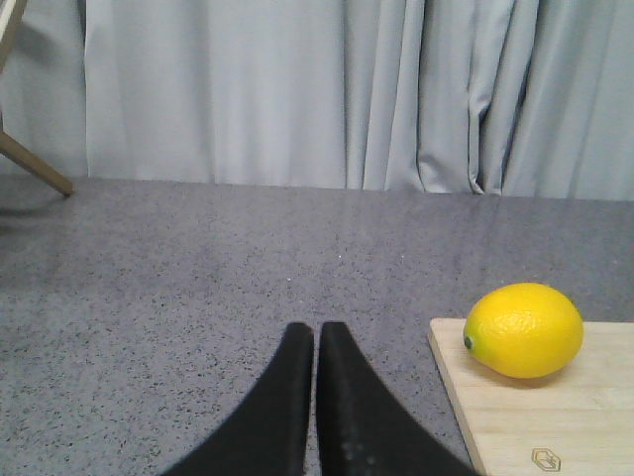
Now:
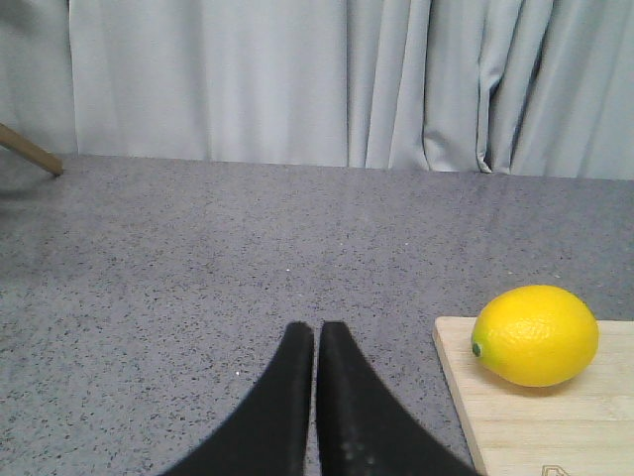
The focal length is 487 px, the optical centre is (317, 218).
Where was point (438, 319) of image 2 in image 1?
[432, 321]
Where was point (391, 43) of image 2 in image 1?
[385, 71]
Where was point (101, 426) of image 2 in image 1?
[111, 417]
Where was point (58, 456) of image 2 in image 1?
[70, 444]
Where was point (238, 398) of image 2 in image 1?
[242, 392]
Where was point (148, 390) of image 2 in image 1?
[155, 385]
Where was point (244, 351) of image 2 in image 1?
[247, 351]
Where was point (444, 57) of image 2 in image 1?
[435, 84]
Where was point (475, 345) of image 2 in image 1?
[466, 338]
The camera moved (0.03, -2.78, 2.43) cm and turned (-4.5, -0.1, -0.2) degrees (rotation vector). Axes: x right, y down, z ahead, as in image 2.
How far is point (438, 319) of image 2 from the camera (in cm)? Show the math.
In image 1: (432, 321)
Lens distortion: small
With the camera's turn undone = (432, 321) rotated by (4.5, 0.1, 0.2) degrees = (431, 282)
Parallax in y = 282 - 319 = -37 px
Pixels from centre = 282 - 218 = 64 px
Depth = (focal length × move down - pixels from centre × move ahead) / parallax = (487 × (-2.78) - 64 × 2.43) / (-37) = (-1353.86 - 155.52) / (-37) = -1509.38 / (-37) = 40.8 cm
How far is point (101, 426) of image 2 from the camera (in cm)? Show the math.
In image 1: (111, 417)
Lens distortion: small
With the camera's turn undone = (111, 417) rotated by (4.5, 0.1, 0.2) degrees = (117, 373)
Parallax in y = 373 - 426 = -53 px
Pixels from centre = 373 - 218 = 155 px
Depth = (focal length × move down - pixels from centre × move ahead) / parallax = (487 × (-2.78) - 155 × 2.43) / (-53) = (-1353.86 - 376.65) / (-53) = -1730.51 / (-53) = 32.7 cm
